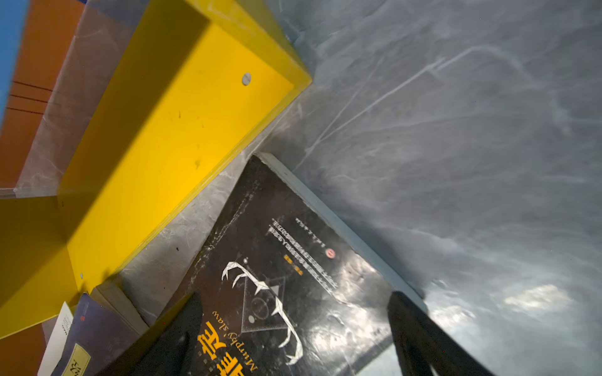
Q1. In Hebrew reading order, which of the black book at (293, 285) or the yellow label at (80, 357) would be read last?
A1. The yellow label

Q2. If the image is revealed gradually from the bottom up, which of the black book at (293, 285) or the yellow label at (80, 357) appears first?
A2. The yellow label

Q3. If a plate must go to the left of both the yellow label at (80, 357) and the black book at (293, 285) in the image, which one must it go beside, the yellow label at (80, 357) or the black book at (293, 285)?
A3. The yellow label

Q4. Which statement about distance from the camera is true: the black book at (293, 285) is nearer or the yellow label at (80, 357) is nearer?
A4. The black book is nearer

